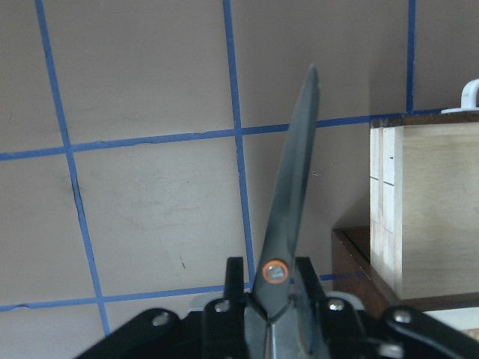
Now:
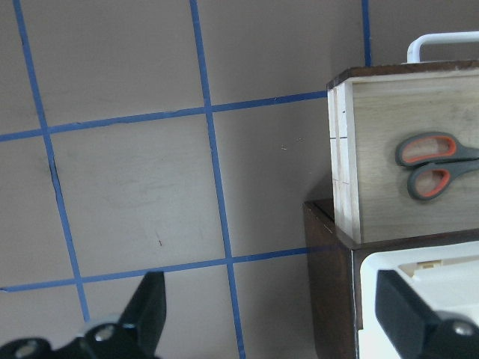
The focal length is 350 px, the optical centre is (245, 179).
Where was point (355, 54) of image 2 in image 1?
[396, 78]
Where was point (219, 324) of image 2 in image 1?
hidden
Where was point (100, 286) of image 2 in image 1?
[121, 305]
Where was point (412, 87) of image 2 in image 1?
[465, 129]
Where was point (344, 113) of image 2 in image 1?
[392, 159]
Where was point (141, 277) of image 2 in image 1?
[163, 298]
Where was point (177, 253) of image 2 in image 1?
[200, 276]
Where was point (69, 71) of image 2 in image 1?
[94, 88]
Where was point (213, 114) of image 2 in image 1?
[243, 136]
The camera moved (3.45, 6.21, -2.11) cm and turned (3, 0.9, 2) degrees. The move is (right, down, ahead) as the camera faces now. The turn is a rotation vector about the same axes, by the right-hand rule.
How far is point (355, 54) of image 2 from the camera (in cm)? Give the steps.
Match in image 1: (396, 78)
Lens distortion: small
Without the rotation = (396, 78) rotated by (-3, -0.9, -2) degrees = (384, 93)
Disparity in y = 93 - 54 = 39 px
Pixels from centre = 93 - 179 = -86 px
Depth = (focal length * move down - pixels from centre * move ahead) / disparity = (350 * 6.21 - (-86) * (-2.11)) / 39 = (2173.5 - 181.46) / 39 = 1992.04 / 39 = 51.1 cm
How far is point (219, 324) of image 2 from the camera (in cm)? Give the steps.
Match in image 1: hidden, so can't triangulate
Depth by eye ~ 57.7 cm
